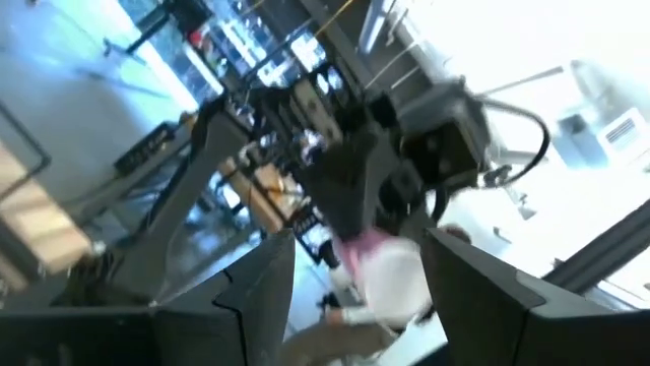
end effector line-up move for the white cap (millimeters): right by 12, down by 10
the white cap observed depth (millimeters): 114
